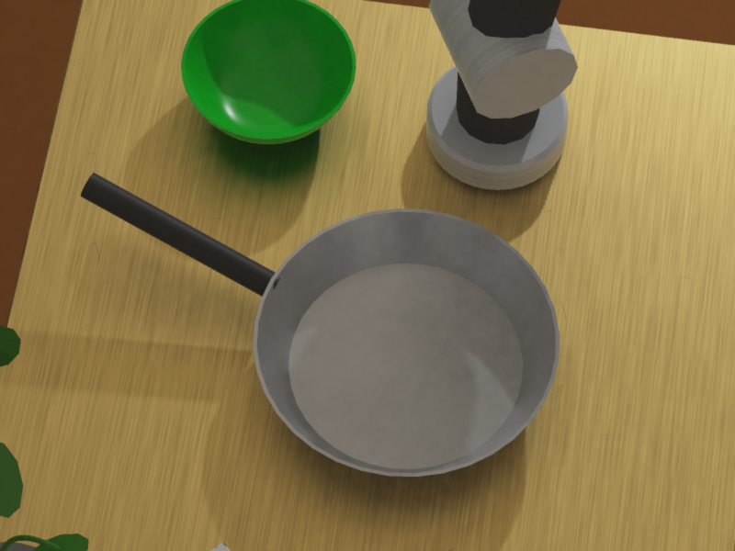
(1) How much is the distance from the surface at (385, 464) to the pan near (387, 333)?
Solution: Around 0.4 ft
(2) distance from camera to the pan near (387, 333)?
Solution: Around 8.3 ft
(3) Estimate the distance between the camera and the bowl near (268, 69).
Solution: Around 8.7 ft
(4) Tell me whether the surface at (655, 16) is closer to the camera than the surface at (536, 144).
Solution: No
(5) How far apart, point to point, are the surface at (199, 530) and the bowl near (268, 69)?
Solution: Around 1.4 ft
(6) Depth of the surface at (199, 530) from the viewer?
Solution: Around 8.0 ft
